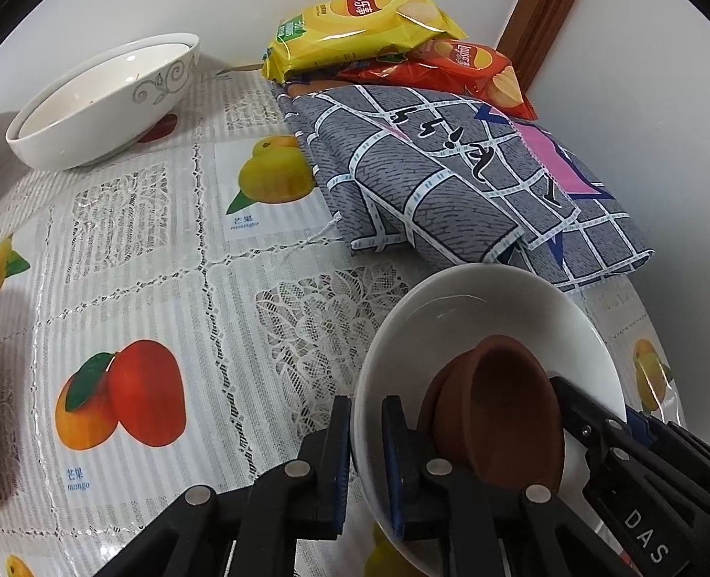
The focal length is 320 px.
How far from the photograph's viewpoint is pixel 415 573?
0.10m

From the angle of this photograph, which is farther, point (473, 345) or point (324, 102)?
point (324, 102)

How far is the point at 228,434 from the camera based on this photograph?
4.81 inches

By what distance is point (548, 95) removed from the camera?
370mm

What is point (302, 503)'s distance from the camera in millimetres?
63

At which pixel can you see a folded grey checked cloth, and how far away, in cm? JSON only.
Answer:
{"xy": [449, 180], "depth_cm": 13.3}

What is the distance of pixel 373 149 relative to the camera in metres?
0.15

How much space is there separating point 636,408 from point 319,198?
28.2 centimetres

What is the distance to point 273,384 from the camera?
0.448ft

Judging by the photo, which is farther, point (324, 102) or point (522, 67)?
point (522, 67)

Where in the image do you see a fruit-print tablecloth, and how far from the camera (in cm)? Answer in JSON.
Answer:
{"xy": [161, 275], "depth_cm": 15.4}

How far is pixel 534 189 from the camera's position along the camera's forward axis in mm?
210

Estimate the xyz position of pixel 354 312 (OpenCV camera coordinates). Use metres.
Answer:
(0.000, 0.012, 0.161)

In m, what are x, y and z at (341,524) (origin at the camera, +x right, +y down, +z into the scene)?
(-0.004, 0.054, 0.060)

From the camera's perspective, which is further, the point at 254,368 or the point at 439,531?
the point at 254,368

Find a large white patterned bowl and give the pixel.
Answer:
(108, 102)

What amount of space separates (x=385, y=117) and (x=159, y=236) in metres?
0.16

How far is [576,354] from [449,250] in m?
0.08

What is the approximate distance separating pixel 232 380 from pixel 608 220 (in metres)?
0.29

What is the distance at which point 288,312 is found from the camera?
0.16 meters
